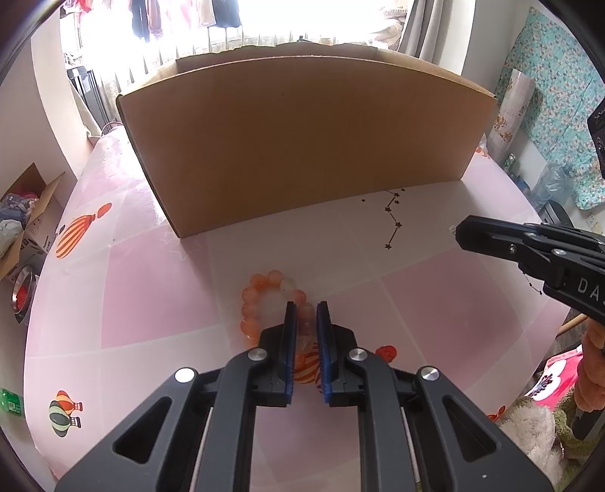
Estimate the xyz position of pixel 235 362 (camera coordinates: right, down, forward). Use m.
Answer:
(-0.023, 0.037, 0.073)

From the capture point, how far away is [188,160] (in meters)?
0.112

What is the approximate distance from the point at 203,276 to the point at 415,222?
16.5cm

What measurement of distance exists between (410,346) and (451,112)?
0.176 metres

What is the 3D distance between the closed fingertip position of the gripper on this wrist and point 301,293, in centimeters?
1.3

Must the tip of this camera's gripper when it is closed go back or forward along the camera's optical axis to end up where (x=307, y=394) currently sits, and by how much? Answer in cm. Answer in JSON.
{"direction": "back", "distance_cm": 2.6}

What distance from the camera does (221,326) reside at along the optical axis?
0.124 metres

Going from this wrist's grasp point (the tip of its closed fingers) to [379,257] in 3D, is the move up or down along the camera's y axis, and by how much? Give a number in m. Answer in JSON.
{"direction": "up", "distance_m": 0.034}

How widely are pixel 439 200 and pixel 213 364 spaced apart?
229mm

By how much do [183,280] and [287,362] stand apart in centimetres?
10.0

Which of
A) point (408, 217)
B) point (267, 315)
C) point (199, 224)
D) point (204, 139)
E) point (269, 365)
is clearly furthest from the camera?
point (408, 217)

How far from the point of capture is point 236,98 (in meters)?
0.092

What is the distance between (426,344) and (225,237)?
0.151 meters

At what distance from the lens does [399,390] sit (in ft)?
0.211

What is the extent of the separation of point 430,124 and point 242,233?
16.7cm

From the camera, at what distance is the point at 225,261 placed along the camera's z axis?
0.149 metres

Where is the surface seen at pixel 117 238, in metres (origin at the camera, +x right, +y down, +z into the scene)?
(-0.167, -0.015, 0.160)

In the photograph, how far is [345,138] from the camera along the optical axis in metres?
0.134

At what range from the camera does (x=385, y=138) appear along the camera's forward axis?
14.2cm

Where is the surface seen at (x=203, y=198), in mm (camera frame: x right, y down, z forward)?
(-64, -37, 138)

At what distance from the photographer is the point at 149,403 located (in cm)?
5.0

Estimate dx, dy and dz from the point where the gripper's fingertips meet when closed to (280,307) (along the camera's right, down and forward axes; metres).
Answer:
(-0.013, -0.005, 0.002)

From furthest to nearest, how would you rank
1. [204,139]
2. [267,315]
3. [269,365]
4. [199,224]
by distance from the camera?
1. [199,224]
2. [267,315]
3. [204,139]
4. [269,365]

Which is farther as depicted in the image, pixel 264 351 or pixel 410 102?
pixel 410 102

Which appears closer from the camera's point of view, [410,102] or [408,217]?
[410,102]

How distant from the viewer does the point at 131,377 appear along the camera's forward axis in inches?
3.94
